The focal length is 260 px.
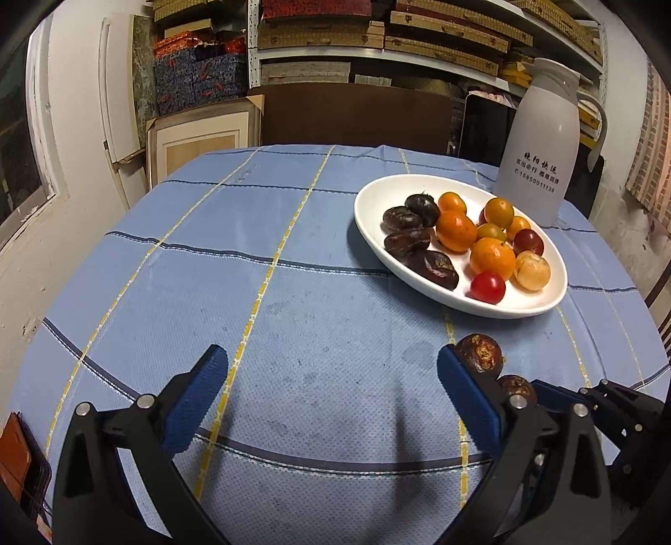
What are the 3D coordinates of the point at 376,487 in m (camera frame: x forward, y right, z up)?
(0.108, 0.025, -0.120)

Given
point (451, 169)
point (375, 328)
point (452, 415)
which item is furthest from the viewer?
point (451, 169)

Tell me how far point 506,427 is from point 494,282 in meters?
0.155

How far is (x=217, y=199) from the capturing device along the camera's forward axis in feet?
1.115

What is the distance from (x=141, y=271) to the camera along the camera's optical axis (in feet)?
0.745

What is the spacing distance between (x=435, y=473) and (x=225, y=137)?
48.71 inches

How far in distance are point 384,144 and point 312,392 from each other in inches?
43.14

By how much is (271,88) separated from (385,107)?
19.47 inches

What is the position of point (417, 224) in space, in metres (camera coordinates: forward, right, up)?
(0.250, 0.088, 0.053)

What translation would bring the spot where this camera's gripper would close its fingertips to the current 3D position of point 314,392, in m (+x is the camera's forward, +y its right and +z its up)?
(0.024, -0.011, -0.040)

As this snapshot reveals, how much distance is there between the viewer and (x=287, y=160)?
45.8 centimetres

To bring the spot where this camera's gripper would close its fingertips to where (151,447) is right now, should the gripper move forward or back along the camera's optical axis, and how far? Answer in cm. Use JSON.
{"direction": "back", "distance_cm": 8.5}

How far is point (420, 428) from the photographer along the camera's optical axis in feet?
0.442

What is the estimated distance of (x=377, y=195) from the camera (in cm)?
29.7

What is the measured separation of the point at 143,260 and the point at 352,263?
235mm

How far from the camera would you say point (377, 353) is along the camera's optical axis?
0.175m

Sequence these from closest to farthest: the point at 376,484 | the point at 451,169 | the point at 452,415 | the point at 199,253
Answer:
the point at 376,484, the point at 452,415, the point at 199,253, the point at 451,169

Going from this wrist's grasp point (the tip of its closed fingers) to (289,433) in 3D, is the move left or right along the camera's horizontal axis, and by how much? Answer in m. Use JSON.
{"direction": "left", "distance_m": 0.025}

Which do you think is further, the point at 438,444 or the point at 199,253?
the point at 199,253

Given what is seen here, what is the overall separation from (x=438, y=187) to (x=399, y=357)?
269mm

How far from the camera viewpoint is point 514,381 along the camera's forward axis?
131 mm

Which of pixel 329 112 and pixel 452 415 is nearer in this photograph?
pixel 452 415

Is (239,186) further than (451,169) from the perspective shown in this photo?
No

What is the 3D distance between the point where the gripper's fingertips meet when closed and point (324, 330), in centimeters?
6.0

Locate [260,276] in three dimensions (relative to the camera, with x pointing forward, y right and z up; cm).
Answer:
(22.9, -6.4, -0.1)

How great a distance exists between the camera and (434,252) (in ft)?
0.689

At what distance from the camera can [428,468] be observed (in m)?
0.114
